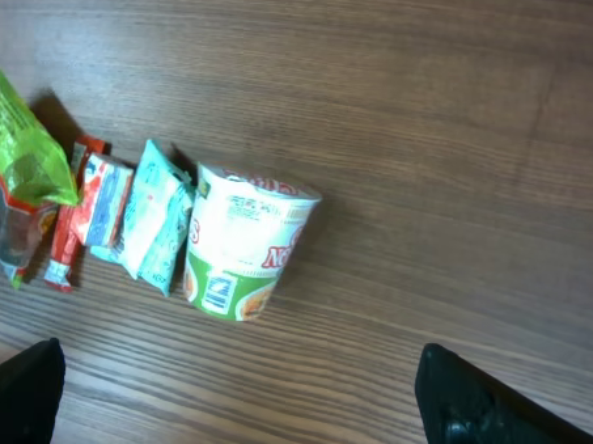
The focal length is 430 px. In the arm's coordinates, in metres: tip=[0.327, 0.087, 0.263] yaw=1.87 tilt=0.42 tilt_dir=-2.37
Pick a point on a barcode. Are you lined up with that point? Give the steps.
Barcode: pixel (221, 284)
Spot straight below the gripper: (301, 238)
Gap right in the picture ≈ -0.055 m
Gap up in the picture ≈ -0.033 m
Picture right, in the arm's axes = (cos(yaw), sin(yaw)) = (cos(1.87), sin(1.87)) = (-0.295, 0.956)
Picture up, in the arm's axes = (-sin(yaw), cos(yaw)) = (-0.956, -0.295)
Move = gap right · picture right + gap up · picture up = -0.055 · (-0.295, 0.956) + (-0.033) · (-0.956, -0.295) = (0.048, -0.043) m
New position = tip + move = (0.327, 0.087) + (0.048, -0.043) = (0.375, 0.044) m
Distance to move = √(0.048² + (-0.043)²) = 0.064 m
Lined up (within 0.02 m)? 0.064 ≥ 0.02, so no
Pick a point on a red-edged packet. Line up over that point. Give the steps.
Red-edged packet: pixel (88, 222)
Spot straight below the gripper: (301, 238)
Gap right in the picture ≈ -0.180 m
Gap up in the picture ≈ 0.007 m
Picture right, in the arm's axes = (cos(yaw), sin(yaw)) = (cos(1.87), sin(1.87)) = (-0.295, 0.956)
Picture up, in the arm's axes = (-sin(yaw), cos(yaw)) = (-0.956, -0.295)
Move = gap right · picture right + gap up · picture up = -0.180 · (-0.295, 0.956) + 0.007 · (-0.956, -0.295) = (0.046, -0.174) m
New position = tip + move = (0.327, 0.087) + (0.046, -0.174) = (0.373, -0.087) m
Distance to move = √(0.046² + (-0.174)²) = 0.180 m
Lined up already (within 0.02 m)? 0.180 ≥ 0.02, so no
